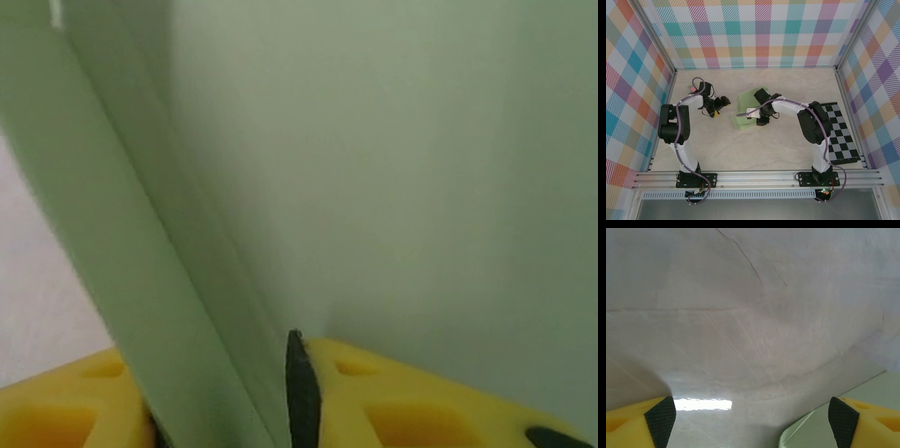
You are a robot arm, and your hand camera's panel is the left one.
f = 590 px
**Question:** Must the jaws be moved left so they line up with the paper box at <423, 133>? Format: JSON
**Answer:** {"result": false}

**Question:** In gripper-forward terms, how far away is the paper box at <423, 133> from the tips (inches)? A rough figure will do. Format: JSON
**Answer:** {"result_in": 1}

